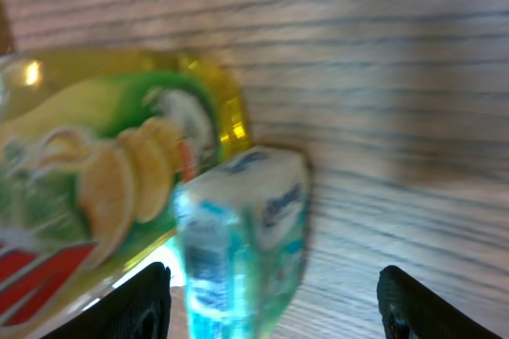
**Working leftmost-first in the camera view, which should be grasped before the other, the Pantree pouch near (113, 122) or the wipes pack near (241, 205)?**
The Pantree pouch

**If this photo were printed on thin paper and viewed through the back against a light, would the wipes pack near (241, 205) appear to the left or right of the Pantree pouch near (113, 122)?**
Left

